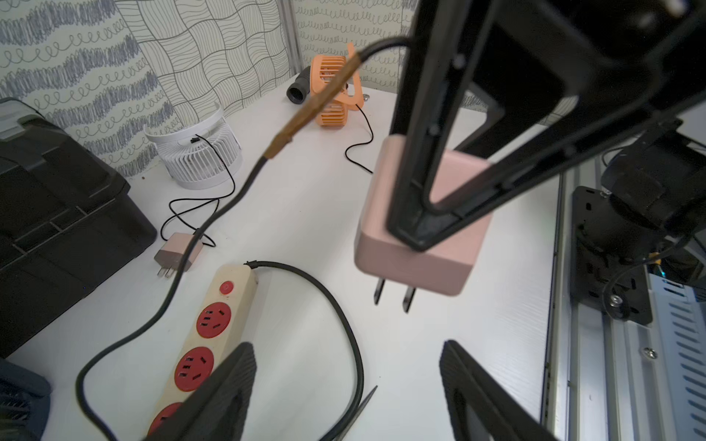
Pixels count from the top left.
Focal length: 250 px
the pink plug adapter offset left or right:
Right: 1 inch
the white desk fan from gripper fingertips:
17 inches
